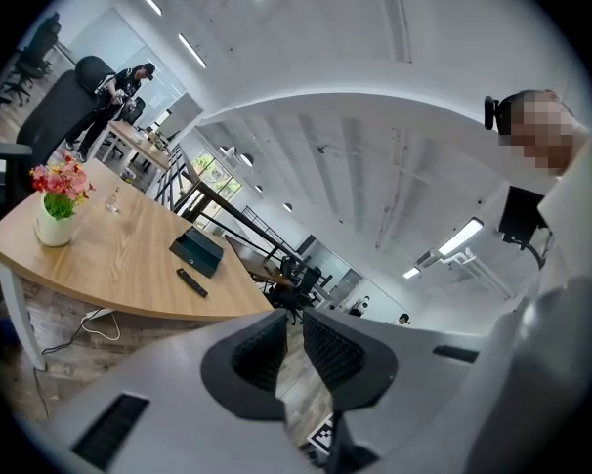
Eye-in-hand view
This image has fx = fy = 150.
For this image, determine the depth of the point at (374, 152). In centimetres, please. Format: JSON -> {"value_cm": 249.9}
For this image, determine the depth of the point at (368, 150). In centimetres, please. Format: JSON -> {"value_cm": 255.0}
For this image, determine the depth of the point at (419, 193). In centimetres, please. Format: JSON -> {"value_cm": 231.3}
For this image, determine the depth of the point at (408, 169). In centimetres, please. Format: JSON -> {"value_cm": 204.8}
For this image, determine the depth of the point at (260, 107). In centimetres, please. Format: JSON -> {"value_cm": 152.4}
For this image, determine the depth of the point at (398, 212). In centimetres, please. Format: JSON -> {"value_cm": 322.5}
